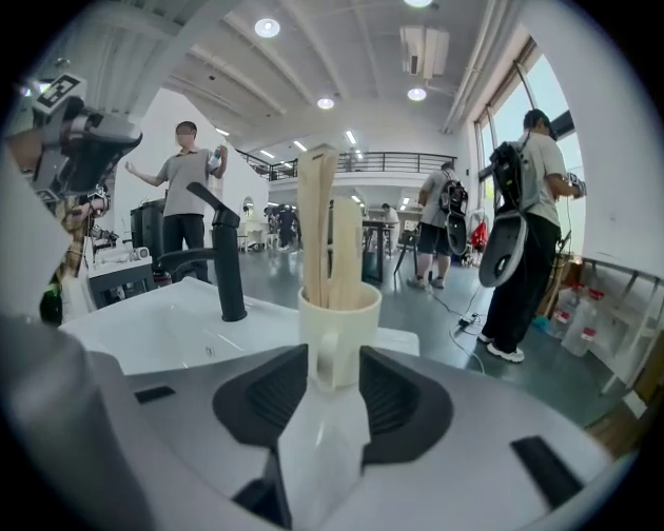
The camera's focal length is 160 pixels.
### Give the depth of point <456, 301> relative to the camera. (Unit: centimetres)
The depth is 146.7 centimetres.

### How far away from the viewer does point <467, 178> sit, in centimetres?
About 374.9 centimetres from the camera.

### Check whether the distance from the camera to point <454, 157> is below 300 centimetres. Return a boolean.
false

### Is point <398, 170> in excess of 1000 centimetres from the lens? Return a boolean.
false

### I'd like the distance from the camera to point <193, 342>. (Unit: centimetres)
The depth is 19.0 centimetres.

